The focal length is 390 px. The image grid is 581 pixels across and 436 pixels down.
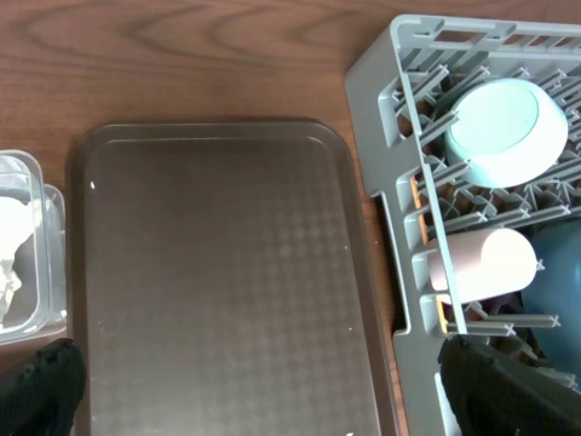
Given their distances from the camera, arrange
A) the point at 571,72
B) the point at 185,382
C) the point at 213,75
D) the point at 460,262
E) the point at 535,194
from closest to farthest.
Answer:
the point at 185,382 → the point at 460,262 → the point at 213,75 → the point at 535,194 → the point at 571,72

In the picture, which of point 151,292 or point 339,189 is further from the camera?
point 339,189

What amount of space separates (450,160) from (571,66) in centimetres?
25.4

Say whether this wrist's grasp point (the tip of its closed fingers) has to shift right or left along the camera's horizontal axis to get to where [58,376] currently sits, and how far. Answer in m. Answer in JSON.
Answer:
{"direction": "left", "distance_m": 0.042}

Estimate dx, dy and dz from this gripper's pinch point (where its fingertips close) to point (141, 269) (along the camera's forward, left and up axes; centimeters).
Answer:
(27.4, 13.6, -1.6)

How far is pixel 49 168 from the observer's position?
0.366m

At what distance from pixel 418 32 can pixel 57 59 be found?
38.7cm

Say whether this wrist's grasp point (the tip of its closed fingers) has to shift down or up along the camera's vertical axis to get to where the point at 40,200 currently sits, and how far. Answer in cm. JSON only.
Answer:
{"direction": "up", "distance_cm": 4.8}

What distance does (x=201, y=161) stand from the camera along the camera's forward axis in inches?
16.28

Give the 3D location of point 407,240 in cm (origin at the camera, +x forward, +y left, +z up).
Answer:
(40.0, -11.4, -2.2)

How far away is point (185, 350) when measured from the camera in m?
0.364

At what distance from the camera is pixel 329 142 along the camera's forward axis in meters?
0.461

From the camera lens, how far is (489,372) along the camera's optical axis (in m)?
0.079

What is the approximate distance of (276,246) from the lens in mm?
415

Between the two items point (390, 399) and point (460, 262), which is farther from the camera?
point (390, 399)

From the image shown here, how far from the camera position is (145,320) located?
0.359m

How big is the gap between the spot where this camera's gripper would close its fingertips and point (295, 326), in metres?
0.316

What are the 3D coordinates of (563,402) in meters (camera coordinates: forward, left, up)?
(0.065, -0.043, -0.029)

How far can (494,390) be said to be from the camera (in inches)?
3.07

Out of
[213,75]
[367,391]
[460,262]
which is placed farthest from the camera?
[213,75]

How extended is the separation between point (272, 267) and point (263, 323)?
58 millimetres

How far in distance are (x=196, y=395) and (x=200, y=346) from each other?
43mm

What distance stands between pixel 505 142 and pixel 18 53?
1.654 feet

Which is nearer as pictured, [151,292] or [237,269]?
[151,292]

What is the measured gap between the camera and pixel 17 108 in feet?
1.218

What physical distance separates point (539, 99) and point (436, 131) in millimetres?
95

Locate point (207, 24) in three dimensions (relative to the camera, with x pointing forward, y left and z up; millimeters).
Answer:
(458, 99, 229)
